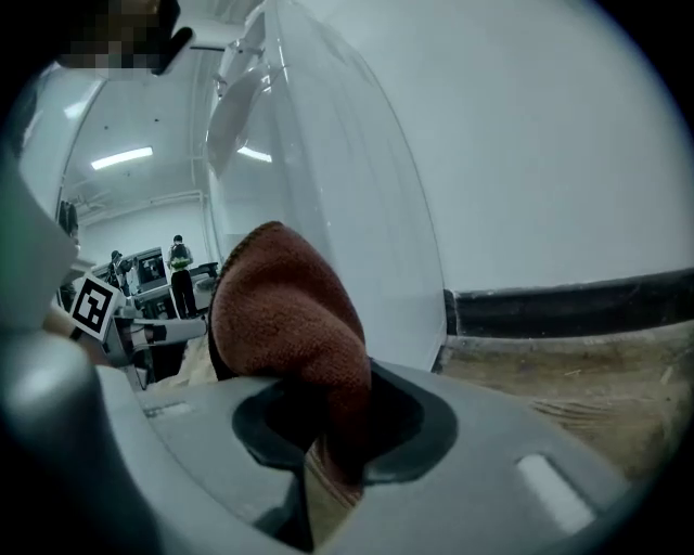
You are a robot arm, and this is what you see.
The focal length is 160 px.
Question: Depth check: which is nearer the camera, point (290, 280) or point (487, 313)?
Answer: point (290, 280)

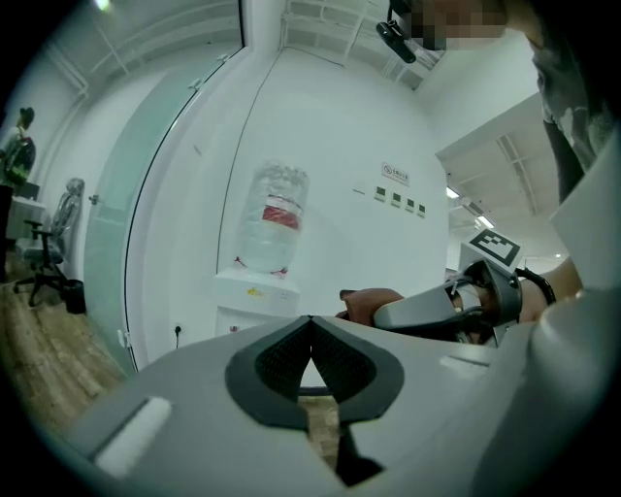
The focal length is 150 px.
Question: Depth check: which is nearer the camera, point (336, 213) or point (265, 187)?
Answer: point (265, 187)

